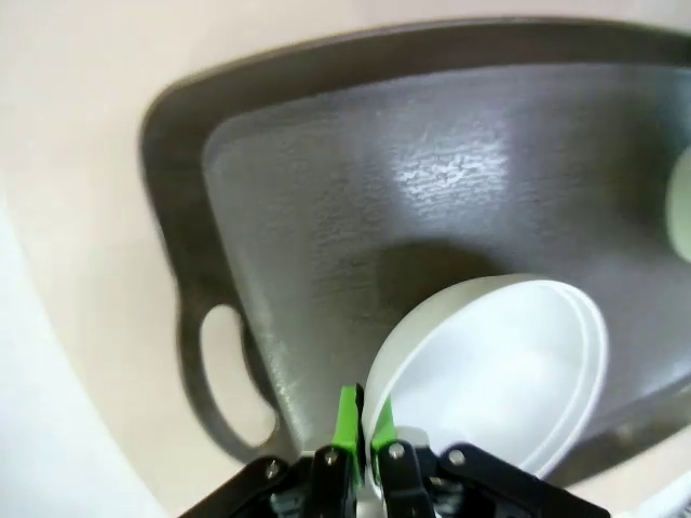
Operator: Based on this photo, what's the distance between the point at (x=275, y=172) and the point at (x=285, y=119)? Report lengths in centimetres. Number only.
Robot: 2.3
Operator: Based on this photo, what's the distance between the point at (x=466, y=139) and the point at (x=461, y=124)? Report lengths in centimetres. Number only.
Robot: 0.7
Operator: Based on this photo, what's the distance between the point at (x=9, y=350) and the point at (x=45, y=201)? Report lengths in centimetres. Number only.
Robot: 10.6
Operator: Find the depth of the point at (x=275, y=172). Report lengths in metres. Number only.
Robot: 0.161
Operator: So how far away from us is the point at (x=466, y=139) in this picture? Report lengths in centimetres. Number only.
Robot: 16.0
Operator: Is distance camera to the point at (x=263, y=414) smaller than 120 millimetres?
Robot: nope
